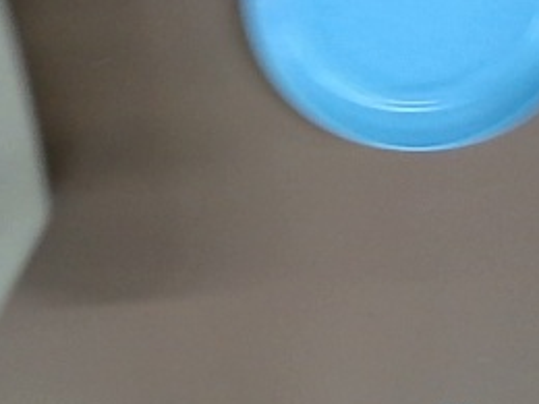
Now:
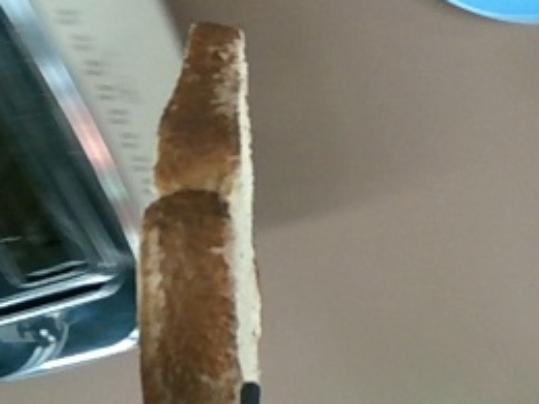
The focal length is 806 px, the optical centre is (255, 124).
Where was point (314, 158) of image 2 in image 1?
[149, 242]
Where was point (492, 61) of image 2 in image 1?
[340, 177]
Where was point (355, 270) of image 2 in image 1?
[172, 361]
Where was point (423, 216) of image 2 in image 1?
[249, 318]
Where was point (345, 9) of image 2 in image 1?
[206, 101]
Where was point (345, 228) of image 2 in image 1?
[168, 318]
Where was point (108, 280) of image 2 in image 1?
out of view
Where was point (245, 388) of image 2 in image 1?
on the gripper
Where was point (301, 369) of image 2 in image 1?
out of view
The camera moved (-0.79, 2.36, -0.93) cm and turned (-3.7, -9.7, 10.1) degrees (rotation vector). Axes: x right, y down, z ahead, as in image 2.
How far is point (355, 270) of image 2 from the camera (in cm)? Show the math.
Match in image 1: (172, 361)
Lens distortion: small
Without the rotation = (172, 361) rotated by (3.7, 9.7, -10.1) degrees = (346, 305)
Disparity in y = 305 - 270 = 35 px
Pixels from centre = 305 - 124 = 181 px
Depth = (focal length × move down - pixels from centre × move ahead) / disparity = (806 × 2.36 - 181 × (-0.93)) / 35 = (1902.16 - (-168.33)) / 35 = 2070.49 / 35 = 59.2 cm
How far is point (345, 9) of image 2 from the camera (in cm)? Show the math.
Match in image 1: (206, 101)
Lens distortion: small
Without the rotation = (206, 101) rotated by (3.7, 9.7, -10.1) degrees = (334, 46)
Disparity in y = 46 - 9 = 37 px
Pixels from centre = 46 - 124 = -78 px
Depth = (focal length × move down - pixels from centre × move ahead) / disparity = (806 × 2.36 - (-78) × (-0.93)) / 37 = (1902.16 - 72.54) / 37 = 1829.62 / 37 = 49.4 cm
